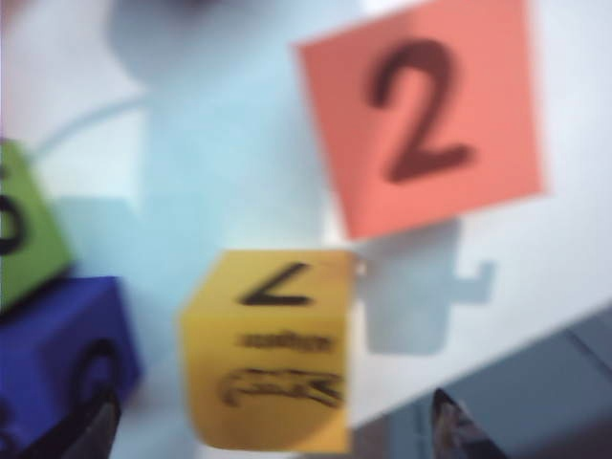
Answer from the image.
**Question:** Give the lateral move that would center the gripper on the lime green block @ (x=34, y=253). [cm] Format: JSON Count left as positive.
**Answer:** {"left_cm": 9.5}

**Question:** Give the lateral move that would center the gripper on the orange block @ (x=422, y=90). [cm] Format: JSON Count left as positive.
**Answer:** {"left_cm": -3.3}

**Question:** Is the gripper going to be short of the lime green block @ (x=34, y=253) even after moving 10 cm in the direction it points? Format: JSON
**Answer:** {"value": false}

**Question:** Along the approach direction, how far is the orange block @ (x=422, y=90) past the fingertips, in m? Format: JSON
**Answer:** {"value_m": 0.035}

